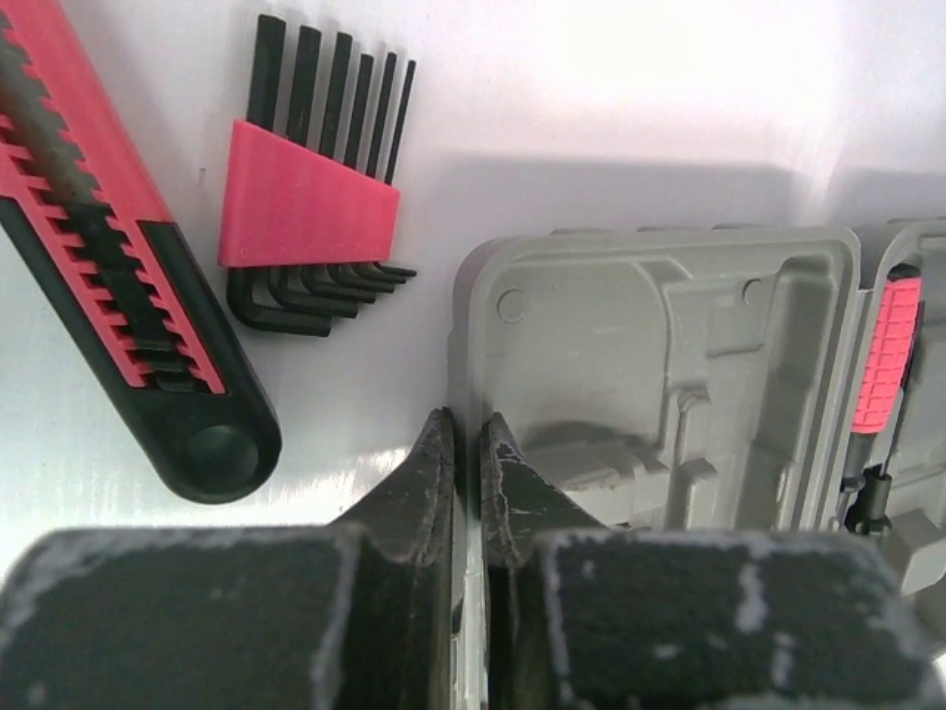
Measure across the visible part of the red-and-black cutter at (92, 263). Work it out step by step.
Real size ≈ 2.4 cm
Edge pixels: (45, 289), (171, 222)
Apparent size = √((171 - 45)² + (289 - 222)²) = 143 px
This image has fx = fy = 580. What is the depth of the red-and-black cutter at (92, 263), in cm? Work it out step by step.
Depth = focal length · real size / apparent size = 580 · 2.4 / 143 = 9.7 cm
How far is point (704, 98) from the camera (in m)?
0.16
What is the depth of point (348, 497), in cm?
14.7
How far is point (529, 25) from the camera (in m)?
0.13
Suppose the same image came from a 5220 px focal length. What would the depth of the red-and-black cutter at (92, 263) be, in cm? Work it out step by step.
Depth = focal length · real size / apparent size = 5220 · 2.4 / 143 = 87.6 cm
